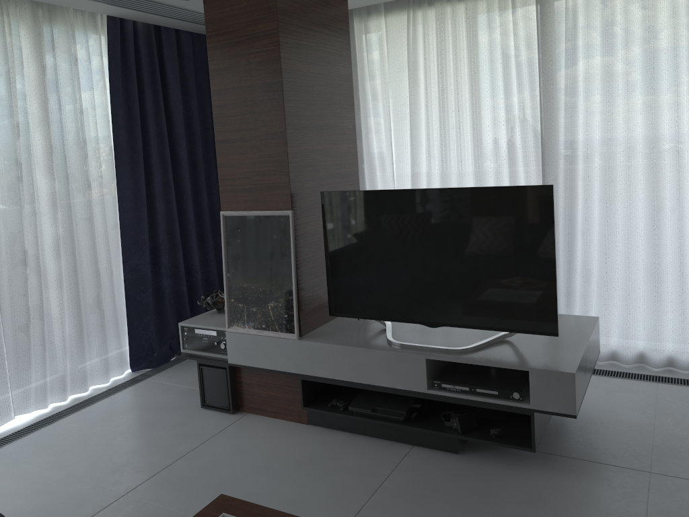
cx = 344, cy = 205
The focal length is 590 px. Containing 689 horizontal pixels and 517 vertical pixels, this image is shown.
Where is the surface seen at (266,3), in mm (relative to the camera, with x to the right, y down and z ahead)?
(-414, -1067, 3136)

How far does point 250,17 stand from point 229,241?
1249 mm

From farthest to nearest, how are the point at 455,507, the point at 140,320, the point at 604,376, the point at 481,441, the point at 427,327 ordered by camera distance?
1. the point at 140,320
2. the point at 604,376
3. the point at 427,327
4. the point at 481,441
5. the point at 455,507

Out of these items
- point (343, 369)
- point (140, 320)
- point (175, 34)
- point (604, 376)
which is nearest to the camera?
point (343, 369)

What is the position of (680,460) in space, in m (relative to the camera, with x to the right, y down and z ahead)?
(1.53, 1.16, 2.71)

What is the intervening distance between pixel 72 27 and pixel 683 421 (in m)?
4.31

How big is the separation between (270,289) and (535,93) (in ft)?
7.13

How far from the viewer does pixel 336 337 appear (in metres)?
3.22

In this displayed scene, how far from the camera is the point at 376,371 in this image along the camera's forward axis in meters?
2.99

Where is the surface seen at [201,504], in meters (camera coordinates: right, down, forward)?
(-0.63, 1.32, 2.62)

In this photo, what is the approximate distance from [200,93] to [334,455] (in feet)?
10.5

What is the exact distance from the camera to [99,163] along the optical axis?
4111mm

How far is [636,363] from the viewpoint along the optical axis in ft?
12.7

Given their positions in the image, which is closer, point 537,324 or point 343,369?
point 537,324

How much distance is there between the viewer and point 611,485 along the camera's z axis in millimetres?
2551

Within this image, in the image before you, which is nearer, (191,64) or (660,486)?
(660,486)

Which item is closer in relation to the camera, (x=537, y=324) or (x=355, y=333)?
(x=537, y=324)

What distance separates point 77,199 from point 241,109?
59.1 inches

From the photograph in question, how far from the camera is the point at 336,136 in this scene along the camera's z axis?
3630mm

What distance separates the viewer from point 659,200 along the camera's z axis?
11.9ft

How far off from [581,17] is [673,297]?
1.85 meters

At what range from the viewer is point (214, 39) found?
131 inches

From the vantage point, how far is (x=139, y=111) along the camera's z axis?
446cm
